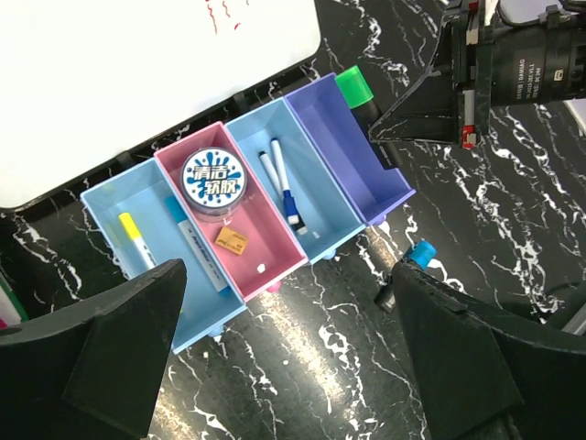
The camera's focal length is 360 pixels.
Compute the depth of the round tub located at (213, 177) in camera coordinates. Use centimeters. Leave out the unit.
34.8

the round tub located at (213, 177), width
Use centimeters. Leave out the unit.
6.3

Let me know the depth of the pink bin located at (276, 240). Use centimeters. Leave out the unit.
40.5

